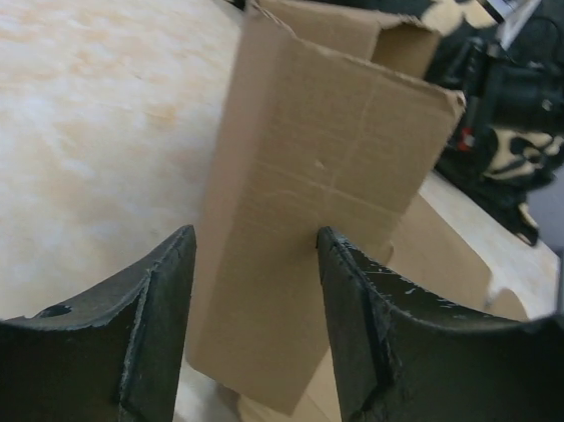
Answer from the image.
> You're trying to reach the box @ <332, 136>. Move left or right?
right
